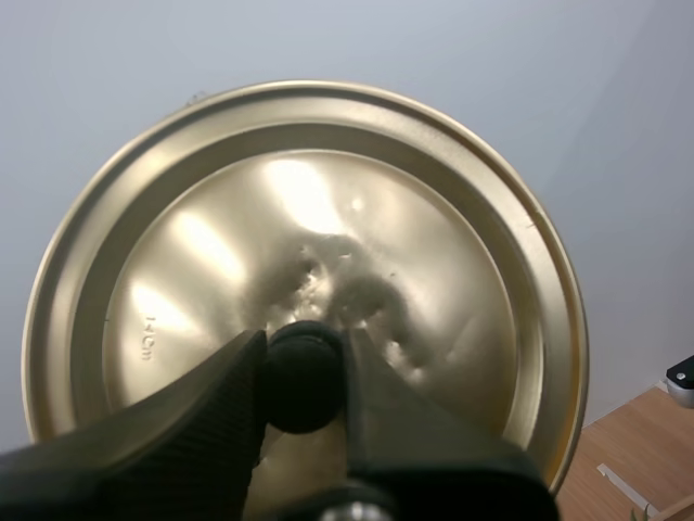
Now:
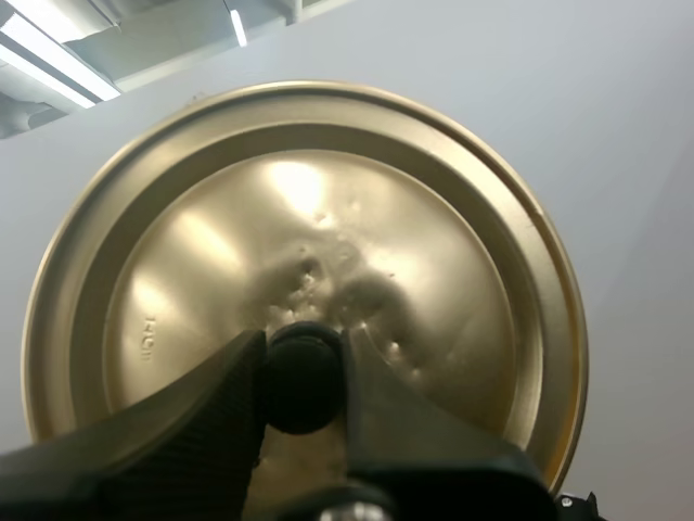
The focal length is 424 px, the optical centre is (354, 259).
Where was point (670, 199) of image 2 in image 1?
[617, 96]
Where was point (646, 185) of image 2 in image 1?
[596, 78]
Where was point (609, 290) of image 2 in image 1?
[548, 193]
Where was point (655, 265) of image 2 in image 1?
[594, 168]
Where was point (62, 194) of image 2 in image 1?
out of view
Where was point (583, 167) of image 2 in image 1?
[535, 52]
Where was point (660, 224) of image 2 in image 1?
[604, 123]
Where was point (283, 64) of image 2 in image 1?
out of view
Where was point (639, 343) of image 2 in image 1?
[569, 248]
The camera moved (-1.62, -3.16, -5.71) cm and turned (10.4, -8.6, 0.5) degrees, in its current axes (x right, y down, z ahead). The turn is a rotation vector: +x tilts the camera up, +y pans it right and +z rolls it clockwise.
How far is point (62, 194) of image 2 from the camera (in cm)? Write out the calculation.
In image 1: out of view, so can't triangulate
Depth by eye ≈ 44.2 cm
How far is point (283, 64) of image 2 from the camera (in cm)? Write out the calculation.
In image 1: out of view, so can't triangulate
Depth by eye ≈ 46.2 cm
